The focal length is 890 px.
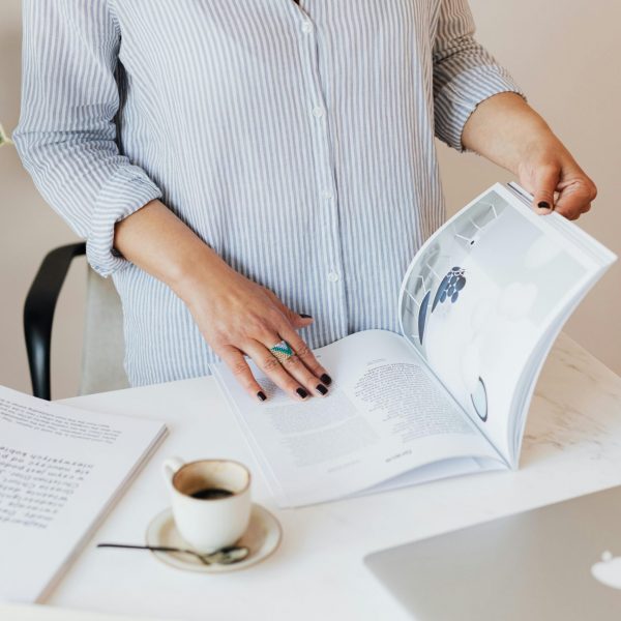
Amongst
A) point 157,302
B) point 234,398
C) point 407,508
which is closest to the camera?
point 407,508

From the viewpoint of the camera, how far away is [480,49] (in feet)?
4.84

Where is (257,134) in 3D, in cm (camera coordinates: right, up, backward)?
(-7, 24, -122)

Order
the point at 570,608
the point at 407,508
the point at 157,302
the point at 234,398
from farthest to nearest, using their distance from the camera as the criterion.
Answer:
1. the point at 157,302
2. the point at 234,398
3. the point at 407,508
4. the point at 570,608

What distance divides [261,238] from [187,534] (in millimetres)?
548

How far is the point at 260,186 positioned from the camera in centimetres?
124

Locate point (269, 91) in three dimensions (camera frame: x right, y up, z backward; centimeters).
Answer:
(-6, 30, -120)

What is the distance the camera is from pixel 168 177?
1.30m

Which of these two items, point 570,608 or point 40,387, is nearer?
point 570,608

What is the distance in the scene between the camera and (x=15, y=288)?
188 centimetres

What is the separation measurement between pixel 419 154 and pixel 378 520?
2.02 feet

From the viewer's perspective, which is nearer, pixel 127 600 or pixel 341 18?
pixel 127 600

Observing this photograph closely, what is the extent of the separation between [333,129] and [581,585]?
2.28 feet

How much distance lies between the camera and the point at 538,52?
217 centimetres

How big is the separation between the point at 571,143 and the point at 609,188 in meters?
0.18

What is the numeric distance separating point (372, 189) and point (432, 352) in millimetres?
280

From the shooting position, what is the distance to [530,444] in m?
1.05

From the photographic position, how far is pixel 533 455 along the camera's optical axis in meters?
1.03

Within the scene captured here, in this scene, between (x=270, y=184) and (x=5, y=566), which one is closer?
(x=5, y=566)

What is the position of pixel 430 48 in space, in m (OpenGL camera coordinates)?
(0.18, 0.40, -1.35)

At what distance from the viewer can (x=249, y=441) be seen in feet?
3.39

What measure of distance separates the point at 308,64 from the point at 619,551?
73 cm

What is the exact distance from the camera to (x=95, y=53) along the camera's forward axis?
1.23 metres
